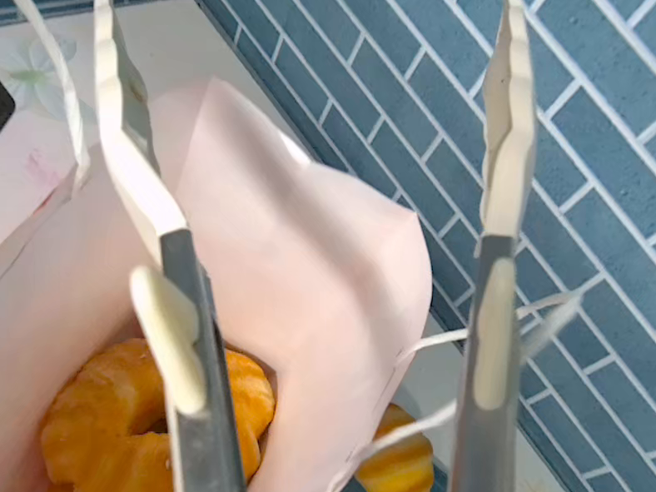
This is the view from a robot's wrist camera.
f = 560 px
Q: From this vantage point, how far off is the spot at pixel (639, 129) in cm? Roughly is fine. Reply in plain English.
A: In this image, the depth of the spot at pixel (639, 129) is roughly 43 centimetres.
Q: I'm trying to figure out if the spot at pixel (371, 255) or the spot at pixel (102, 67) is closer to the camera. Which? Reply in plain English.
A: Of the spot at pixel (102, 67) and the spot at pixel (371, 255), the one nearer the lens is the spot at pixel (102, 67).
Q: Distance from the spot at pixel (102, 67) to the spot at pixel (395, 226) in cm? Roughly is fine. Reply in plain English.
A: The spot at pixel (102, 67) lies at a distance from the spot at pixel (395, 226) of about 16 centimetres.
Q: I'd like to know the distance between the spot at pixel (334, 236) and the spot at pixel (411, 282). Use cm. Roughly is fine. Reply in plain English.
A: From the spot at pixel (334, 236) to the spot at pixel (411, 282) it is 5 centimetres.
